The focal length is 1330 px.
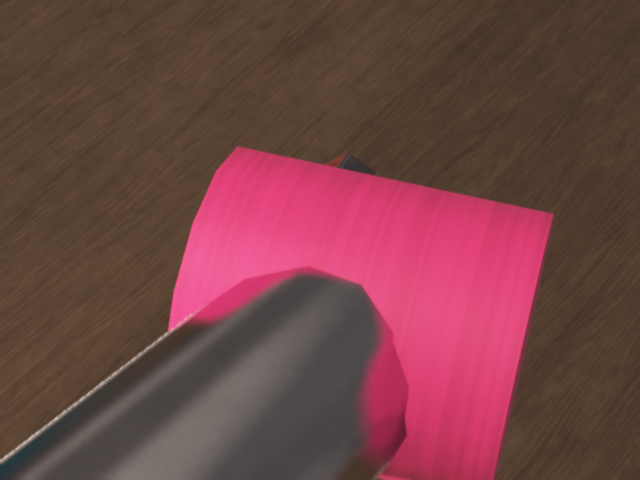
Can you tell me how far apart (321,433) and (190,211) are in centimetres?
172.3

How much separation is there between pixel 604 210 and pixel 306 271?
1.721 metres

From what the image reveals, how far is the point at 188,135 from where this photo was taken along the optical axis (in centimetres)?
220.7

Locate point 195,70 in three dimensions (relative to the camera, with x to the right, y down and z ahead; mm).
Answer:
(-216, -294, 2301)

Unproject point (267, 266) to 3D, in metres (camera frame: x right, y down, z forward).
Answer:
(-0.018, 0.009, 0.444)

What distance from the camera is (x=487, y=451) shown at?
17.20 inches

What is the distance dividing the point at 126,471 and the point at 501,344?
0.446ft

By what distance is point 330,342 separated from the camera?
41.7cm

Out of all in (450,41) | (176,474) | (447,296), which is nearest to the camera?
(176,474)

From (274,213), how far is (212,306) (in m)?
0.044

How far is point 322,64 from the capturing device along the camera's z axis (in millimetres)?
2307

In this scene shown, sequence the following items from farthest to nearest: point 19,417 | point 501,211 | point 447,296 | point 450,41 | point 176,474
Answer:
point 450,41, point 19,417, point 501,211, point 447,296, point 176,474

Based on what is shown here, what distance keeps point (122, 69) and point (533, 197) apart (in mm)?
745

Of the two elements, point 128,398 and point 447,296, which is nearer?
point 128,398

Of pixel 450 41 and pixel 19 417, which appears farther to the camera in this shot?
pixel 450 41

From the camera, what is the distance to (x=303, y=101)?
2.253 m

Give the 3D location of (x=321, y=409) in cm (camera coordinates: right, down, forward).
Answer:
(0.0, 5.1, 40.0)

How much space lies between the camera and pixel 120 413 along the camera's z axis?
14.67 inches

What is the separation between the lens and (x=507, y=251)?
442 mm

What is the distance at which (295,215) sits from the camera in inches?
17.82

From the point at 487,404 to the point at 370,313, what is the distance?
0.048 m

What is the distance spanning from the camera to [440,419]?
17.13 inches
